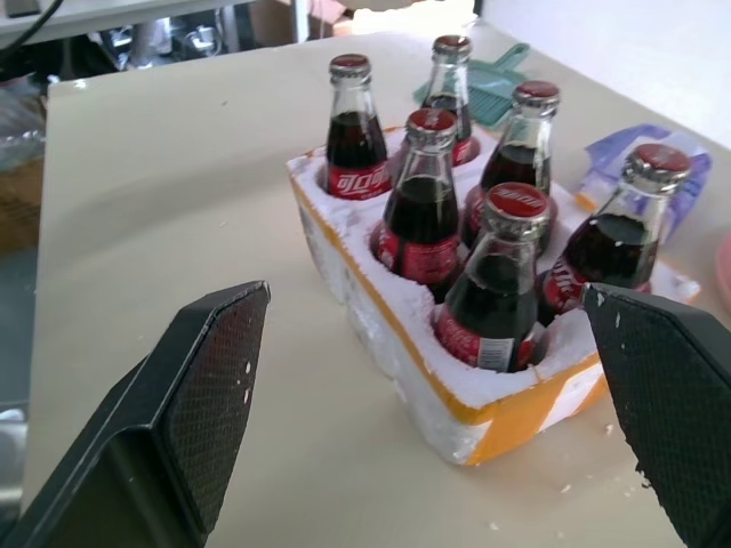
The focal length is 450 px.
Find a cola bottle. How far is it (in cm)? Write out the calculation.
Pixel: (359, 176)
Opposite edges: (357, 55), (357, 199)
Size in pixels = 199 - 55 = 144 px
Physical size: about 9.5 cm
Depth = focal length * physical size / size in pixels = 450 * 9.5 / 144 = 29.7 cm
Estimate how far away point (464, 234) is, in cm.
30.9
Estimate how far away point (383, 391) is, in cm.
33.4
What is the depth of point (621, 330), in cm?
8.7
